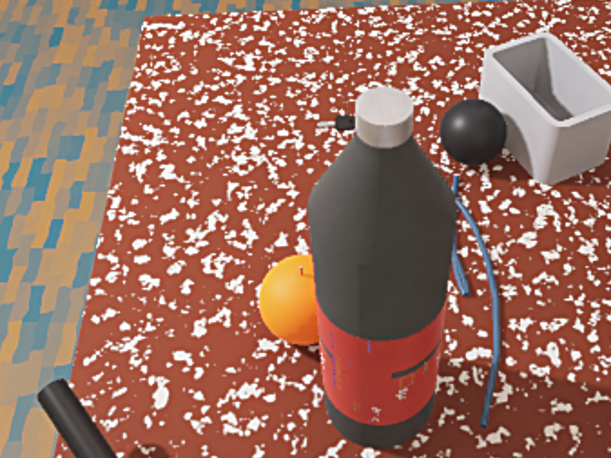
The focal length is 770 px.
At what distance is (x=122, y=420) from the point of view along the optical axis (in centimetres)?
63.4

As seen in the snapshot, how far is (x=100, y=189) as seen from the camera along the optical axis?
205.9 cm

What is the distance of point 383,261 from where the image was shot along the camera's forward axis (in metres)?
0.421

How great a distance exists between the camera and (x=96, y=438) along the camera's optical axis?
0.556 metres

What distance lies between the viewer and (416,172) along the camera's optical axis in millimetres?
408

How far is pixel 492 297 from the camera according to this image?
0.676 metres

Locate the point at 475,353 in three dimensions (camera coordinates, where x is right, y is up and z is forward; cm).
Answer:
(14.4, -10.5, 64.6)

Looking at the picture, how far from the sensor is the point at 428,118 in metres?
0.833

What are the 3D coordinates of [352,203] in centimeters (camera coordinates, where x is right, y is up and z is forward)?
(2.6, 1.4, 41.5)

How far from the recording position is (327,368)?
55.2cm

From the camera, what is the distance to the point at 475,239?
72.2 cm
